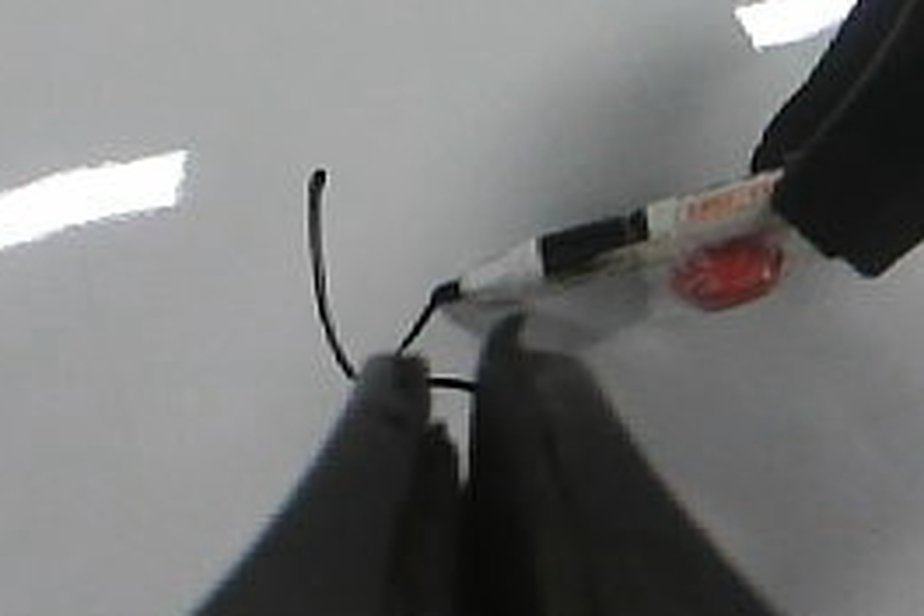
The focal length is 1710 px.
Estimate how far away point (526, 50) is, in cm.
46.7
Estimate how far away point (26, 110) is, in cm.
39.7
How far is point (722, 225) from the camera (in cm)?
41.5
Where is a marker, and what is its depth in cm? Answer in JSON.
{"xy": [677, 225], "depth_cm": 41.6}
